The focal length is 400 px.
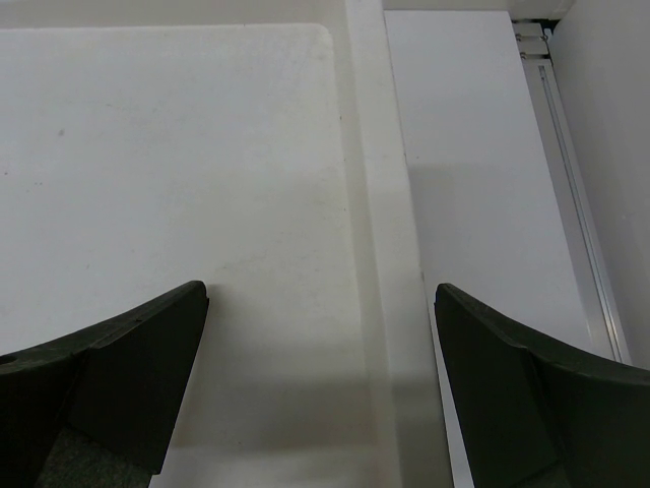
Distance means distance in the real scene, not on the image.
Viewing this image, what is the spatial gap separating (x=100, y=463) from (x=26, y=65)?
0.583ft

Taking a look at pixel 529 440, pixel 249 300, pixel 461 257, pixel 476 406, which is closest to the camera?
pixel 529 440

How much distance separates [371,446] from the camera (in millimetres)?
142

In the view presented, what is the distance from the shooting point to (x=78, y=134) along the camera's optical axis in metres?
0.169

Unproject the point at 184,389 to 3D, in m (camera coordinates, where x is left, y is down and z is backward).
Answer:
(0.049, 0.049, -0.131)

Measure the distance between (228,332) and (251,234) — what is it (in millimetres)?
40

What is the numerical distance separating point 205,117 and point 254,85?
0.088 feet

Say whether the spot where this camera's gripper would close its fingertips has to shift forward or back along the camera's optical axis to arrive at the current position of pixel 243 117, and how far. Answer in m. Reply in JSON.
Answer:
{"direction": "forward", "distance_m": 0.027}

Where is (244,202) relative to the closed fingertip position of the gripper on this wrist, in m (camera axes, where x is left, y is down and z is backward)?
(0.031, -0.035, -0.016)

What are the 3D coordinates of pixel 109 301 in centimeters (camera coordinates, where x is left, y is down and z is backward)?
(8.6, 2.3, -15.1)

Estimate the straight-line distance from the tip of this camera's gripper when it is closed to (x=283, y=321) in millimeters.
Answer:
18

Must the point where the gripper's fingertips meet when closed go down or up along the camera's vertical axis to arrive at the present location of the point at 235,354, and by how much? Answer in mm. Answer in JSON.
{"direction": "down", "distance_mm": 23}

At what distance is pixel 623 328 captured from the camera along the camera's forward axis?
45.4cm

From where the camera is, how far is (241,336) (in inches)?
5.92

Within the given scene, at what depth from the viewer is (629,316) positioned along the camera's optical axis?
0.448 m

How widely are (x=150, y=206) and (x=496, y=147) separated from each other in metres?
0.418

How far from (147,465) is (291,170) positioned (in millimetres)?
116

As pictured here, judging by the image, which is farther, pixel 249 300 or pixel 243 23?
pixel 243 23

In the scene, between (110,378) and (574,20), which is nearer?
(110,378)

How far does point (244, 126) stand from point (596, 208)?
0.479 metres

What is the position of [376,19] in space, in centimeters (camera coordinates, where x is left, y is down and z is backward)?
(-1.6, -8.4, -15.1)

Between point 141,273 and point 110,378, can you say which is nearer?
point 110,378

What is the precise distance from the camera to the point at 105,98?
0.175m

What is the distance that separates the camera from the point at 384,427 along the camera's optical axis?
13.0 cm

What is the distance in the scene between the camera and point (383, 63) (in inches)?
5.73

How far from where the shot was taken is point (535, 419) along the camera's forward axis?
71 millimetres

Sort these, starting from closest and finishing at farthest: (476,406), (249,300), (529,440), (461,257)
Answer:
(529,440)
(476,406)
(249,300)
(461,257)
